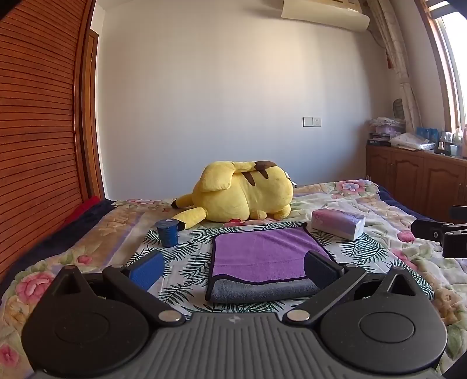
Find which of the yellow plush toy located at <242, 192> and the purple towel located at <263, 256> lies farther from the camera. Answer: The yellow plush toy is the farther one.
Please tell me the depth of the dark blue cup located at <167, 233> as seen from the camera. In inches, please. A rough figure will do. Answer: Around 22 in.
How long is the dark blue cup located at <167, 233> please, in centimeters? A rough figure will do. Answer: That's around 8 cm.
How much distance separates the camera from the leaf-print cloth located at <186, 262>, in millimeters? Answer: Its depth is about 503 mm.
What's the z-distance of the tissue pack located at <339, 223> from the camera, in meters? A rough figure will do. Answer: Roughly 0.57 m from the viewpoint.
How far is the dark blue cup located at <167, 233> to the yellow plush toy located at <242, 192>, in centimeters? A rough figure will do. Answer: About 33 cm.
